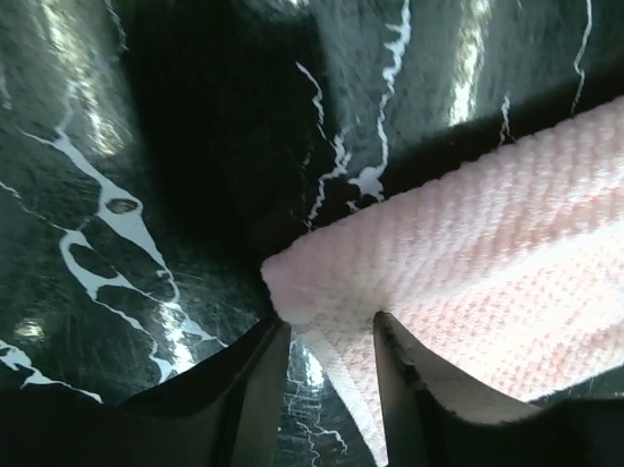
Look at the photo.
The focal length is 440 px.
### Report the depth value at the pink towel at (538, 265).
5.6 in

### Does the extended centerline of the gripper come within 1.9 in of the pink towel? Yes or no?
No

